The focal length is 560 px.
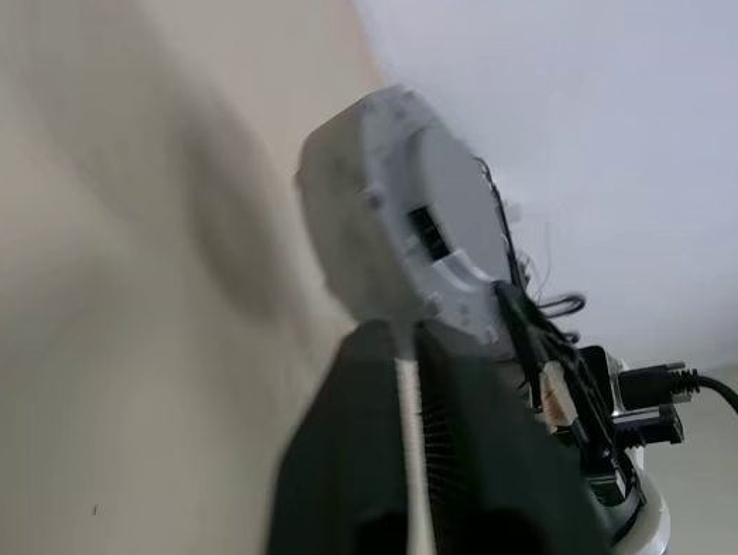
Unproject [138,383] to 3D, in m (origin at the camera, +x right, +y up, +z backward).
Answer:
(-0.065, -0.030, -0.154)

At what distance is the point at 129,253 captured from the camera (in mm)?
163

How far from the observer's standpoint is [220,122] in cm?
24.1

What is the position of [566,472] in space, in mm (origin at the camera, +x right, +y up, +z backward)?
(24, -23, -66)

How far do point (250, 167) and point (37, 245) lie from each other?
135 millimetres

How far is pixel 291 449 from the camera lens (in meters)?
0.068

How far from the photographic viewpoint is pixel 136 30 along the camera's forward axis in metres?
0.195

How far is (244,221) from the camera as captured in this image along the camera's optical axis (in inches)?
9.41

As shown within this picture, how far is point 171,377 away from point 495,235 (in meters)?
0.116

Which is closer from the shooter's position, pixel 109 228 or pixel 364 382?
pixel 364 382

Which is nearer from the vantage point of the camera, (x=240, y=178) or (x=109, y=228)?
(x=109, y=228)

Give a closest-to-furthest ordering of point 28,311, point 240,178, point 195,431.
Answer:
1. point 28,311
2. point 195,431
3. point 240,178

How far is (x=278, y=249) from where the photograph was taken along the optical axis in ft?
0.861

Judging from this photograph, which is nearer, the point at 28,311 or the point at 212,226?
the point at 28,311

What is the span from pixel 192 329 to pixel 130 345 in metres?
0.029

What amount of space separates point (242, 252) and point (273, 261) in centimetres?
2.7

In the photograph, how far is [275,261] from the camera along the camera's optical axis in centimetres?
25.7

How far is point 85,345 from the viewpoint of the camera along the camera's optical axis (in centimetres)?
14.0

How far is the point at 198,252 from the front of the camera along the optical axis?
7.75 inches

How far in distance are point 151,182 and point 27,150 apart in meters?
0.049

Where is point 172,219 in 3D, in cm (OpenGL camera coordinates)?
(-6.7, 2.0, -18.7)

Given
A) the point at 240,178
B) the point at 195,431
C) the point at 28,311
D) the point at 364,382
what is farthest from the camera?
the point at 240,178

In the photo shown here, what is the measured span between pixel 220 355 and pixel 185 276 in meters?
0.030
